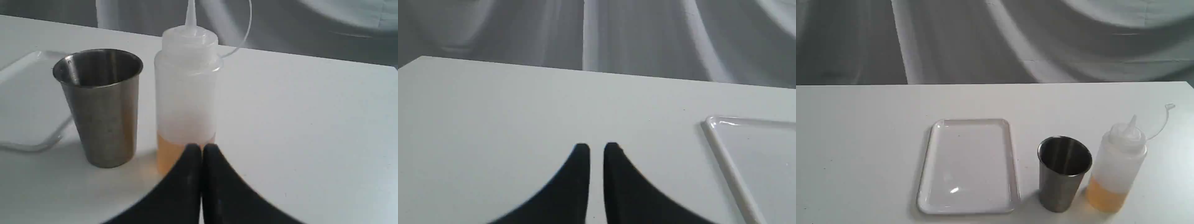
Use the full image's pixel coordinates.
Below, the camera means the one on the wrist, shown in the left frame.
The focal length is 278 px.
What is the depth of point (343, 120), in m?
0.468
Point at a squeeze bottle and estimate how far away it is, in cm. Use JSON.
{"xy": [186, 93], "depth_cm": 25.9}
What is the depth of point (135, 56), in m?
0.325
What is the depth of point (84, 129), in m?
0.301
